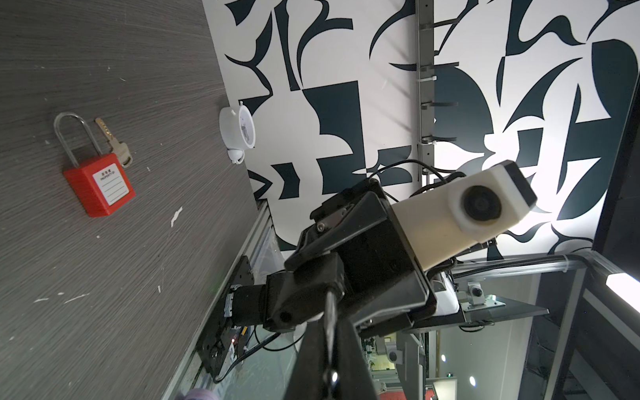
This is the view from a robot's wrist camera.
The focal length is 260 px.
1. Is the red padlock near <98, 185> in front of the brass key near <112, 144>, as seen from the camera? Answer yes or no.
Yes
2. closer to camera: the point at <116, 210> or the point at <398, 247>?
The point at <398, 247>
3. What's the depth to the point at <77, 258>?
241 mm
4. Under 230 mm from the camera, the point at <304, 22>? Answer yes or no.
No
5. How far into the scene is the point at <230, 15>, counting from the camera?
569 mm
